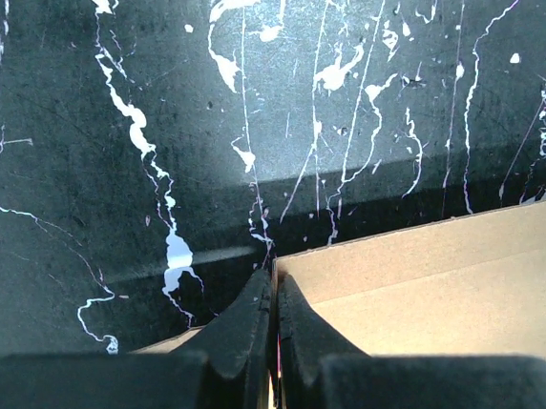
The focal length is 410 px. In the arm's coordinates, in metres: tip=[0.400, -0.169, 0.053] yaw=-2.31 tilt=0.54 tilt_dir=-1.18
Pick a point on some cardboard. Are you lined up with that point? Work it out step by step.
Cardboard: pixel (500, 281)
Where the gripper would land: (255, 239)
Error right in the image ≈ 0.114 m
Error up in the image ≈ -0.024 m
Image right, in the arm's axes = (cos(yaw), sin(yaw)) = (cos(-2.31), sin(-2.31)) = (-0.674, -0.739)
Image up, in the arm's axes = (-sin(yaw), cos(yaw)) = (0.739, -0.674)
Move = error right × image right + error up × image up = 0.114 × (-0.674, -0.739) + (-0.024) × (0.739, -0.674) = (-0.095, -0.068) m
New position = tip + move = (0.400, -0.169) + (-0.095, -0.068) = (0.305, -0.237) m
Length of the move = √((-0.095)² + (-0.068)²) = 0.117 m
Lined up (within 0.02 m)? 0.117 ≥ 0.02, so no
